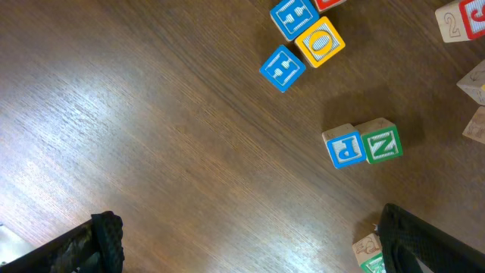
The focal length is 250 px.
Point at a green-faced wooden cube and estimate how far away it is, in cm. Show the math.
Pixel: (377, 131)
Edge pixels: (373, 120), (387, 159)
Size in pixels = sqrt((387 - 373)^2 + (159 - 120)^2) = 41 px
Physical size: about 3.8 cm
Depth = focal length * physical size / size in pixels = 250 * 3.8 / 41 = 23.2 cm
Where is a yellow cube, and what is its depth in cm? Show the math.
Pixel: (319, 42)
Edge pixels: (309, 28), (331, 57)
Size in pixels = sqrt((331 - 309)^2 + (57 - 28)^2) = 36 px
Physical size: about 3.0 cm
Depth = focal length * physical size / size in pixels = 250 * 3.0 / 36 = 20.8 cm
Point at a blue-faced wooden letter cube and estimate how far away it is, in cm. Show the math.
Pixel: (283, 67)
Edge pixels: (270, 81), (294, 55)
Size in pixels = sqrt((294 - 270)^2 + (81 - 55)^2) = 35 px
Physical size: about 3.0 cm
Depth = focal length * physical size / size in pixels = 250 * 3.0 / 35 = 21.4 cm
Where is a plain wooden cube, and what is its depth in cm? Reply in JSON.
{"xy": [472, 83], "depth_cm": 20.5}
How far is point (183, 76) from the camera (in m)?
0.263
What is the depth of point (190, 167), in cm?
29.5
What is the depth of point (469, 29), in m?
0.183
